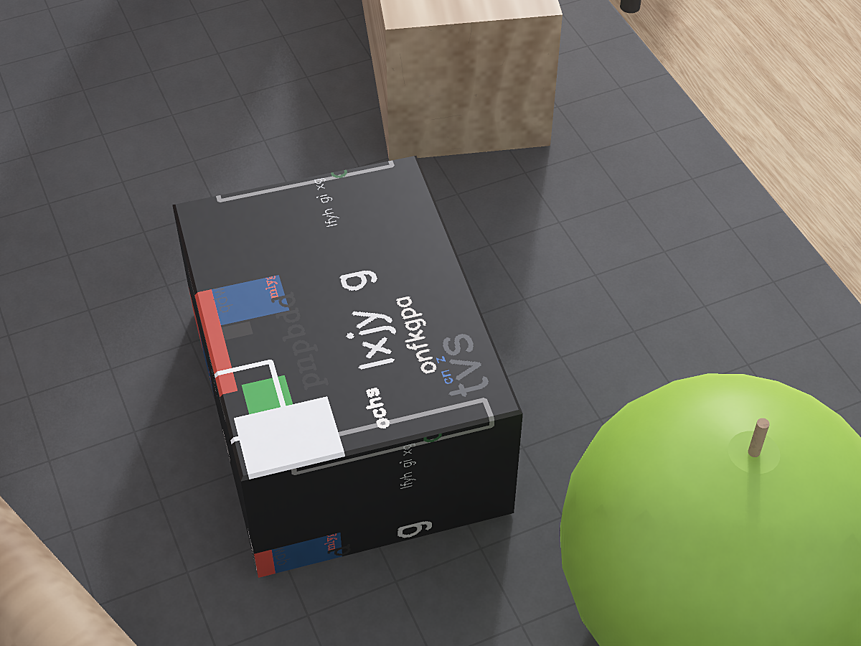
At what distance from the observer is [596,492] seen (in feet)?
0.983

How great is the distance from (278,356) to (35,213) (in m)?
0.129

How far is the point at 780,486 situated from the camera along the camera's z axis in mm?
285

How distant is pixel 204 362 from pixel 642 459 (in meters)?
0.143

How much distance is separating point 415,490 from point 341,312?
4.6 cm

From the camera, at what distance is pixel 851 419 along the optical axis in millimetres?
378

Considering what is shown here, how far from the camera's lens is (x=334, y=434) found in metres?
0.320

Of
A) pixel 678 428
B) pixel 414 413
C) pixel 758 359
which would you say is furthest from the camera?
pixel 758 359

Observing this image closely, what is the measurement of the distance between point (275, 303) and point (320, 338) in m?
0.016

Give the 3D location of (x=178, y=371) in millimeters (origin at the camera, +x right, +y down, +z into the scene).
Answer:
(-69, 13, 387)

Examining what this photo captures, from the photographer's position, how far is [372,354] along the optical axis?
0.335 m

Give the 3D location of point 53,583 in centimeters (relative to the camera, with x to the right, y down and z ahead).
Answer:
(-8.5, 5.9, 31.9)

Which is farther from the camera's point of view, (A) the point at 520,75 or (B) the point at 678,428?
(A) the point at 520,75

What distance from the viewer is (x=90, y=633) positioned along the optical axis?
31.0 centimetres

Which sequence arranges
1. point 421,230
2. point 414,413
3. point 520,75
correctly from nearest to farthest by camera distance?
point 414,413
point 421,230
point 520,75

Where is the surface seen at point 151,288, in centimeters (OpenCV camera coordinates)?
(-8.0, -1.0, 40.6)

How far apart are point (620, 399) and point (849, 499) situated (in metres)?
0.101

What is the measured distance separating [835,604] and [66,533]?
186 millimetres

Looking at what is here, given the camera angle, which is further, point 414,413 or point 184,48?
point 184,48

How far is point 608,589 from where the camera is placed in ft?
0.965

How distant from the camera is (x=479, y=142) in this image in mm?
439

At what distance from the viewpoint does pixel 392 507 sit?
339 mm
